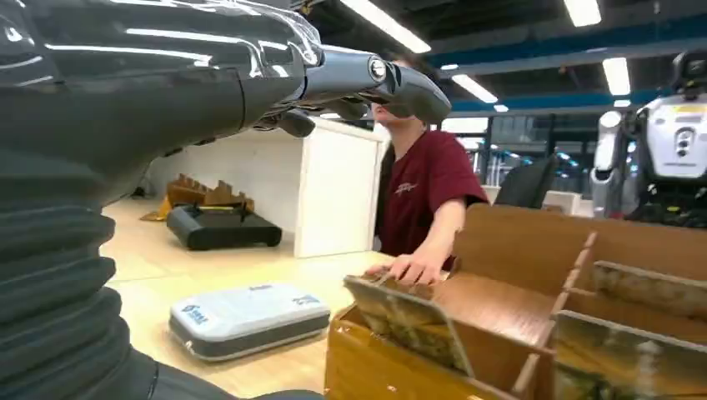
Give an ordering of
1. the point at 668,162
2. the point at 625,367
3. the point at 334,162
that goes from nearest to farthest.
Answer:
the point at 625,367, the point at 334,162, the point at 668,162

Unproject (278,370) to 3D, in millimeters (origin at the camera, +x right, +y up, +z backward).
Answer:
(-59, -124, -260)

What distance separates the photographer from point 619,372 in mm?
117

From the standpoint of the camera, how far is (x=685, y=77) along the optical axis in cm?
147.3

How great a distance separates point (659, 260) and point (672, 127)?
165.0cm

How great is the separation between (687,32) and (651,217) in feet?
6.146

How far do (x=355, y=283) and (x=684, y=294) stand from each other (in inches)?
5.43

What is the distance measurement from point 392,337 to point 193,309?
194 mm

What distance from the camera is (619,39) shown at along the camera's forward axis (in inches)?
105.78

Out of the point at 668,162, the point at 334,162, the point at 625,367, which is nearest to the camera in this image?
the point at 625,367

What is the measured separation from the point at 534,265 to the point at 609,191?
1711 mm

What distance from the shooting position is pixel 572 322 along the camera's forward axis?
0.399 feet

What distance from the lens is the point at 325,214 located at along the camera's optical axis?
2.159 feet

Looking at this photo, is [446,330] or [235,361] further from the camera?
[235,361]

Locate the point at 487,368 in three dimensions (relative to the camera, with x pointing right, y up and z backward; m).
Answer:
(0.062, -0.080, -0.171)

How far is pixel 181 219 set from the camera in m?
0.642

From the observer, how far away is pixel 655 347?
10.7 centimetres

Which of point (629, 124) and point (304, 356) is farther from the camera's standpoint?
point (629, 124)

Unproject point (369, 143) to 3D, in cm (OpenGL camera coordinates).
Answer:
(2.1, 11.9, -72.9)

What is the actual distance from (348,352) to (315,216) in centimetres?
46.2

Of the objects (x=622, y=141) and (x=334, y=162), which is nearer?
(x=334, y=162)

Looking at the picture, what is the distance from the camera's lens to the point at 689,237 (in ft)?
0.682

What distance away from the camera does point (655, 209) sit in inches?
60.08
